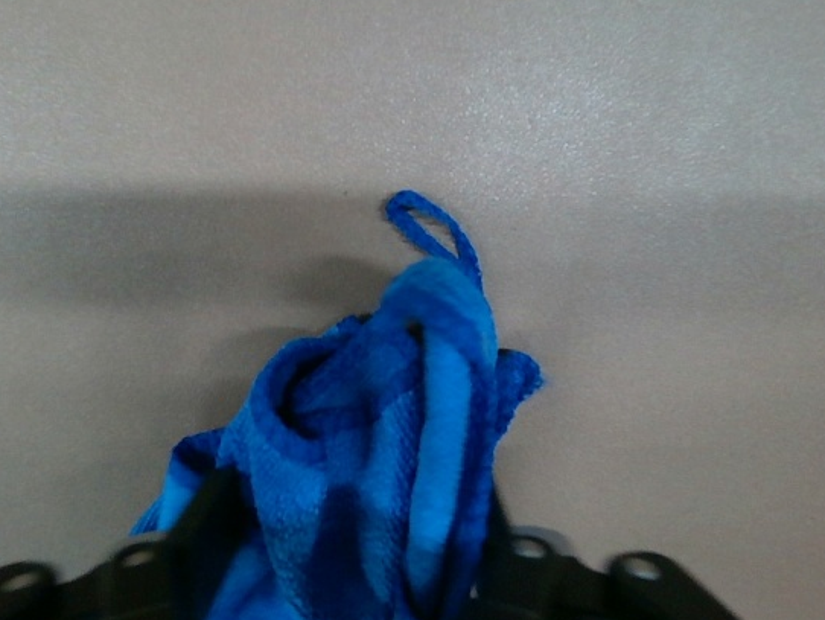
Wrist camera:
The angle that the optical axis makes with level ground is 77 degrees.
